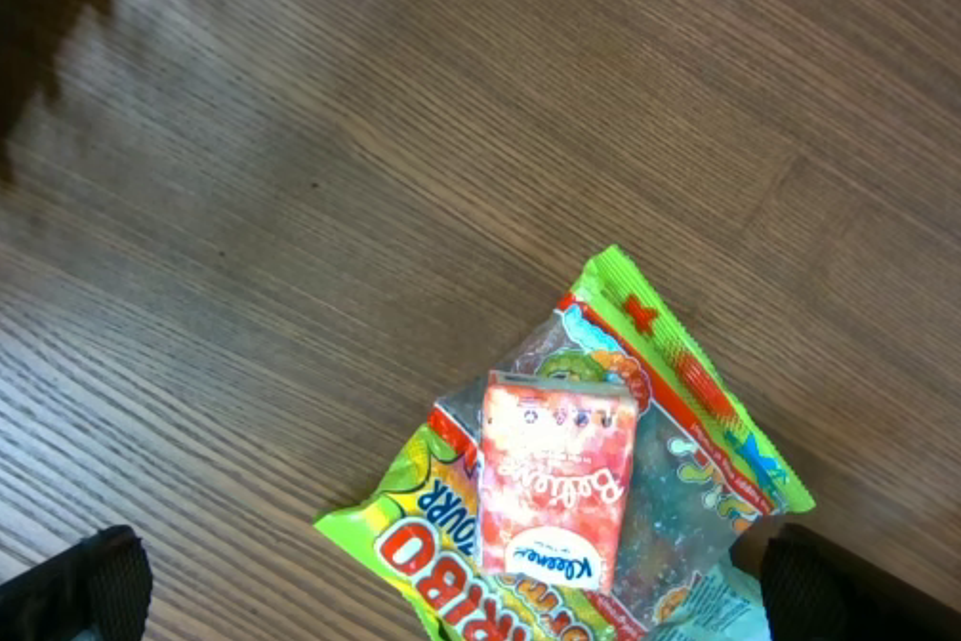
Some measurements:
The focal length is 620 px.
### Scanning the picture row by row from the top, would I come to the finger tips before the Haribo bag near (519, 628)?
Yes.

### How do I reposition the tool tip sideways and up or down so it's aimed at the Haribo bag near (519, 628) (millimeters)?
The offset is 25 millimeters right and 141 millimeters down.

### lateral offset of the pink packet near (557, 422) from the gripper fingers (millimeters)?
Close to 33 millimeters right.

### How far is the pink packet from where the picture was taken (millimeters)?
207 millimeters, roughly.

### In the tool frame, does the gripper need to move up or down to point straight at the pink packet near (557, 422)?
For pointing at the pink packet near (557, 422), the required vertical shift in the tool frame is down.

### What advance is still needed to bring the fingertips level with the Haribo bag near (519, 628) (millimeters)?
Approximately 102 millimeters.

